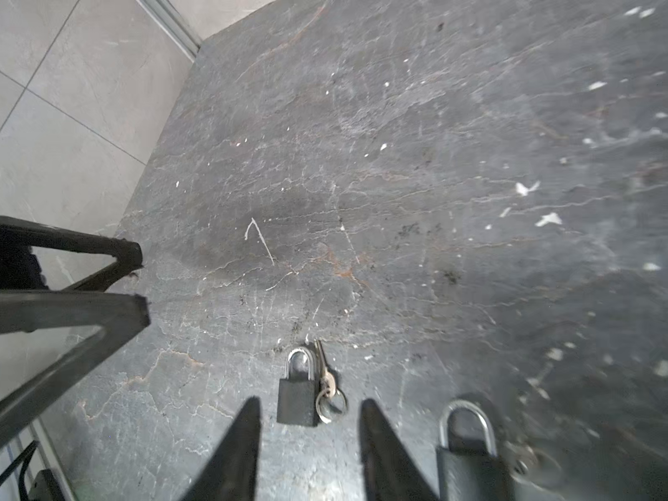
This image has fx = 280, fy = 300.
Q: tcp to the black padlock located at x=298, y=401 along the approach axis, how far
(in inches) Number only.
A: 2.9
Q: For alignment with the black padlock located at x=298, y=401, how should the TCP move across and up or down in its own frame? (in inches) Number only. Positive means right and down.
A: [-0.3, 3.7]
